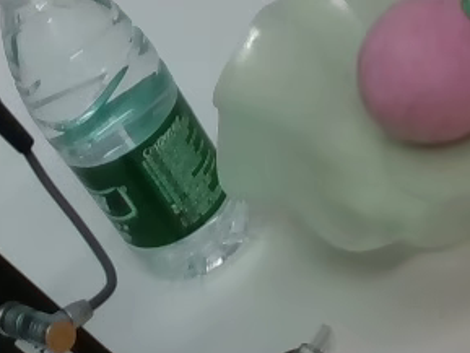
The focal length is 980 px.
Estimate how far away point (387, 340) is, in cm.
38.0
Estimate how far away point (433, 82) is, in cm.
40.1
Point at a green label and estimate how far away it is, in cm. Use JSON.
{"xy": [158, 181], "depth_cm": 41.6}
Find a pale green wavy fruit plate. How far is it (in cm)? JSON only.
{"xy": [327, 139], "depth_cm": 46.0}
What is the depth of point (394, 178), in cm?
43.4
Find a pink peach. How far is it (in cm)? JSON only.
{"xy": [436, 67], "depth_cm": 40.0}
